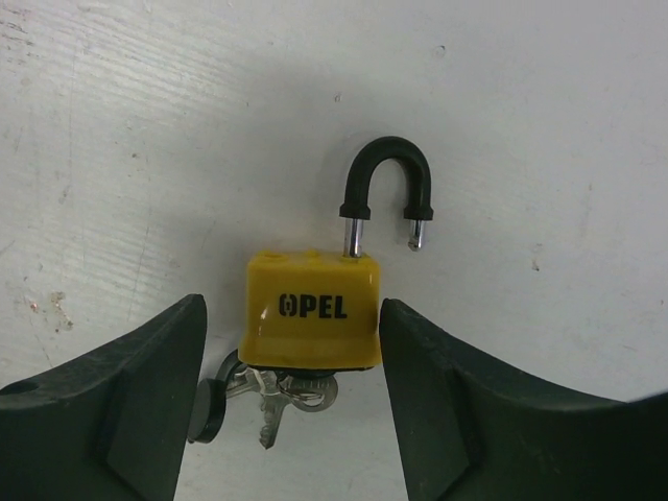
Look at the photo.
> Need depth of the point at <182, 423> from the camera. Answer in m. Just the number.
0.116
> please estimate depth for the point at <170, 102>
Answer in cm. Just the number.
14.5
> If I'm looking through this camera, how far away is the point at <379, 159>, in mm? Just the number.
153
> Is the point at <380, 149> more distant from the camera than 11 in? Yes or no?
no
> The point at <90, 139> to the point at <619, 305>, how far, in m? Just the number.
0.219
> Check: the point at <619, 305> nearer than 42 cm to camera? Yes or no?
yes
